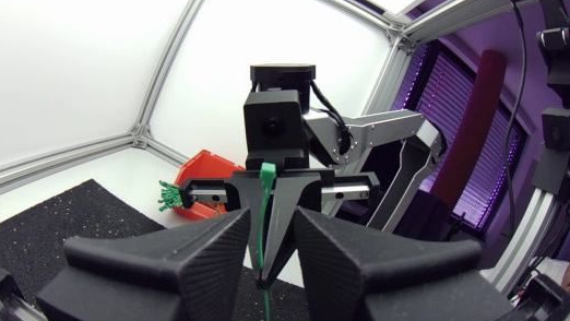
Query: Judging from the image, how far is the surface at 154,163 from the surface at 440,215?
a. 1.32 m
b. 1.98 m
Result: a
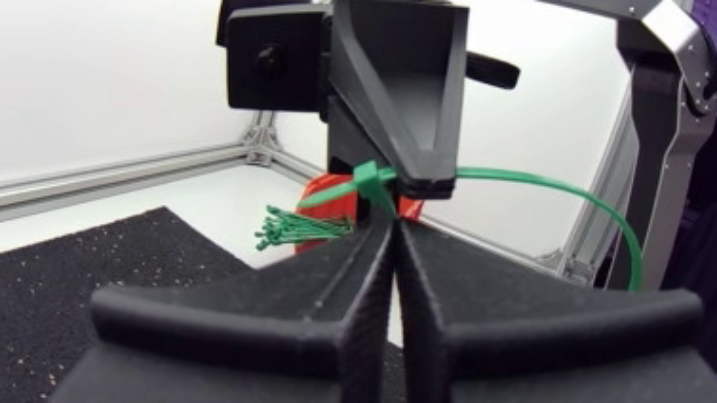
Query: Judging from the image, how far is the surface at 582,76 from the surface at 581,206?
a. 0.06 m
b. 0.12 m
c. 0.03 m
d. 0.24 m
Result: d
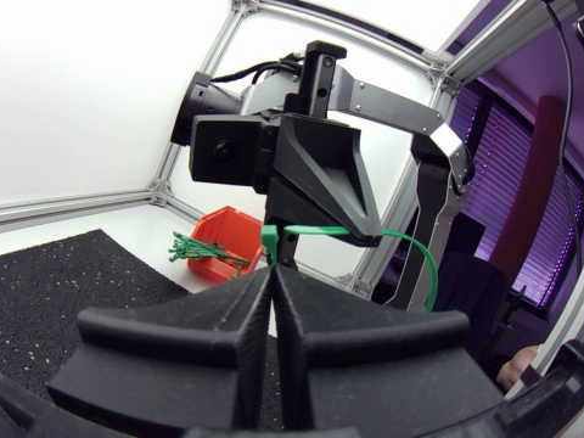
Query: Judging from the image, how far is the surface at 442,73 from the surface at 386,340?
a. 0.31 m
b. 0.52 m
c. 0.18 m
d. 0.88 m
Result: d
